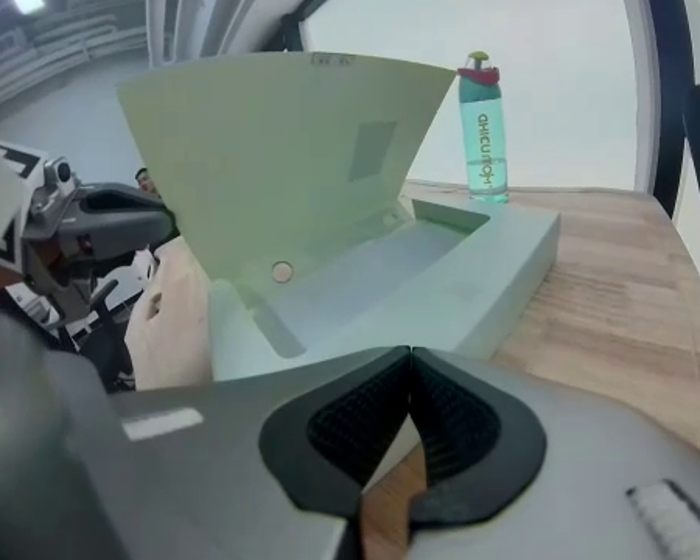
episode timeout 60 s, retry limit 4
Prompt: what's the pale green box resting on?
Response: a wooden table

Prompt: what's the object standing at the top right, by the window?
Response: a teal water bottle

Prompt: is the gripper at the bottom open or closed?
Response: The gripper looks closed, with its fingertips touching.

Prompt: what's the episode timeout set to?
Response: 60 s

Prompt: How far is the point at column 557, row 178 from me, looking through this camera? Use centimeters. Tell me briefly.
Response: Its depth is about 51.2 centimeters.

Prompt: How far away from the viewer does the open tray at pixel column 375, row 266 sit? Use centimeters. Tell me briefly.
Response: It's about 29.2 centimeters away.

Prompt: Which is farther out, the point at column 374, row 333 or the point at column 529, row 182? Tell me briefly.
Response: Farther: the point at column 529, row 182

